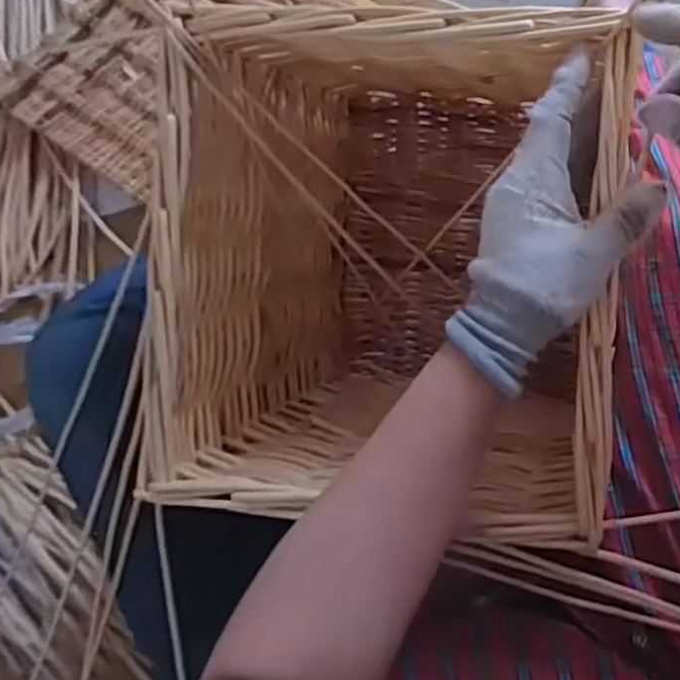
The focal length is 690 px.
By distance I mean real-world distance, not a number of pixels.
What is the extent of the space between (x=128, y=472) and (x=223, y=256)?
153 mm

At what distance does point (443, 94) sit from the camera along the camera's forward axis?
618 millimetres

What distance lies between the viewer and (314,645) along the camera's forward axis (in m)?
0.386

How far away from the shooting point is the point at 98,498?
1.748ft

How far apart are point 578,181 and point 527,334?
0.092m

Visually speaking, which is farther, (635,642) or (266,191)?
(266,191)

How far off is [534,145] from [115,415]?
13.16 inches

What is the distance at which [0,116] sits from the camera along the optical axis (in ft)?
3.081

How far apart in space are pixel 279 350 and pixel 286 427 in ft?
0.204

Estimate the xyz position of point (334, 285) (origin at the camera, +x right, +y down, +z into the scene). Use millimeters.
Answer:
(3, -58, 677)

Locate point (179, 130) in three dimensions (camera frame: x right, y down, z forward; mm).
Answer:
(-92, -132, 441)

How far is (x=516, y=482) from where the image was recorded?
45.9 centimetres

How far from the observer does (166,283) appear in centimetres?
45.9

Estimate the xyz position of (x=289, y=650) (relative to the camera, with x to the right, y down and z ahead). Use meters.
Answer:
(-0.016, 0.147, 0.384)

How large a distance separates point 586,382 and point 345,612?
0.567 ft

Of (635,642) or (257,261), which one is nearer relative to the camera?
(635,642)

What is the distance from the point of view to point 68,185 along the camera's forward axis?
0.921 m

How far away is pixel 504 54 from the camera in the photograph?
0.405 meters

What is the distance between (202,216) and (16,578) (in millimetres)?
621

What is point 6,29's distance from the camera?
3.065 feet
